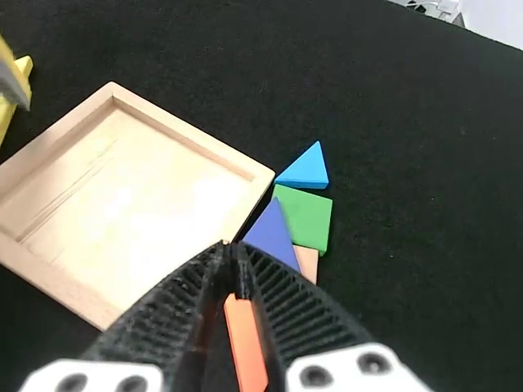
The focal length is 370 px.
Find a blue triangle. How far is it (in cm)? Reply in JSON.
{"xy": [306, 171], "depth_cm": 22.6}
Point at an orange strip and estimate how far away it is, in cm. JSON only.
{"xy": [249, 363], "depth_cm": 17.1}
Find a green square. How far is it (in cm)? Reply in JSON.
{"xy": [306, 210], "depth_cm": 21.4}
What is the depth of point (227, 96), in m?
0.257
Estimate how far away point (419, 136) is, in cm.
27.1
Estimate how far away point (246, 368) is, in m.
0.170
